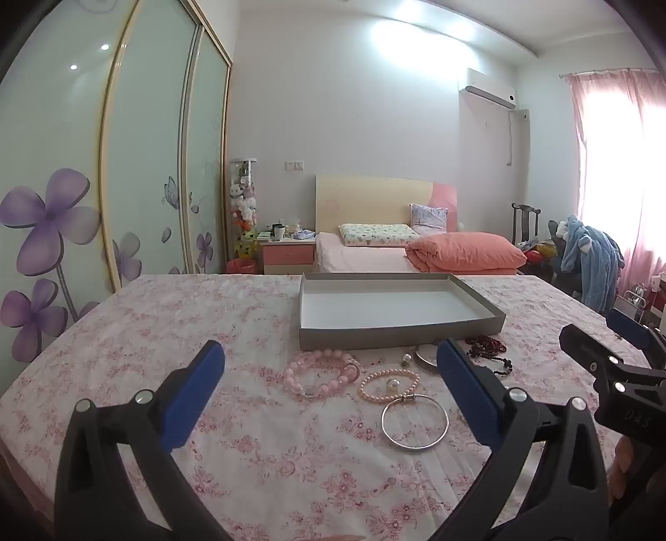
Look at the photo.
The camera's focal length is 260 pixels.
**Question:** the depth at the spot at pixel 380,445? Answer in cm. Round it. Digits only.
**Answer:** 19

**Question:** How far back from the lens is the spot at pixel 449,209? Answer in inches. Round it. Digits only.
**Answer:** 96

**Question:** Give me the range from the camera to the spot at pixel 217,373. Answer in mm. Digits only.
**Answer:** 90

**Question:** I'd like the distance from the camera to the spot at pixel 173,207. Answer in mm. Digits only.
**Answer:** 1328

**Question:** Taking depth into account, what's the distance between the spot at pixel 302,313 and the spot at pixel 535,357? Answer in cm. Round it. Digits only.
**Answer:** 38

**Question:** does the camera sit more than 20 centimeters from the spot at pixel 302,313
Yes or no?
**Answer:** Yes.

